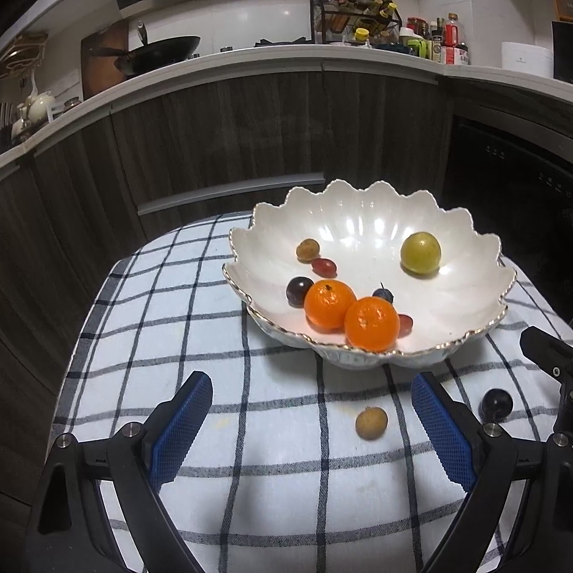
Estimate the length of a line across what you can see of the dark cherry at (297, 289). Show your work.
True size ≈ 2.9 cm
Edges: (291, 304), (303, 277)
Size in the image = sqrt((303 - 291)^2 + (304 - 277)^2) = 30 px
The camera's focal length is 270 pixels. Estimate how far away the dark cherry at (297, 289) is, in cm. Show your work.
Distance = focal length * true size / size in the image = 270 * 2.9 / 30 = 26.1 cm
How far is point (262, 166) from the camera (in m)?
0.69
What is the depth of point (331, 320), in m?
0.23
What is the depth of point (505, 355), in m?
0.21
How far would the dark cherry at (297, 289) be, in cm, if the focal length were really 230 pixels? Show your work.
Distance = focal length * true size / size in the image = 230 * 2.9 / 30 = 22.2 cm
